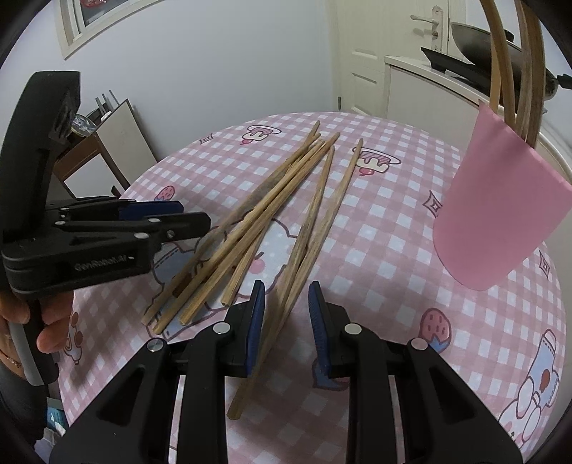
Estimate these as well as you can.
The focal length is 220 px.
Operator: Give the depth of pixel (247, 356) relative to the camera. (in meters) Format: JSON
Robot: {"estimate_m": 0.068}
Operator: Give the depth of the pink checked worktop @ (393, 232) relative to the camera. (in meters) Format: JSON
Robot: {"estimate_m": 0.155}
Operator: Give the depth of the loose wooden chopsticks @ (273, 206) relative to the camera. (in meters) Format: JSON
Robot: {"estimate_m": 0.178}
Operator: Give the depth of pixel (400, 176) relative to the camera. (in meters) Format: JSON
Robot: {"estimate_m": 0.190}
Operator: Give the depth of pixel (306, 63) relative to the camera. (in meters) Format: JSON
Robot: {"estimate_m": 1.174}
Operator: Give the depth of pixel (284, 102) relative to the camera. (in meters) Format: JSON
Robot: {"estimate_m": 1.380}
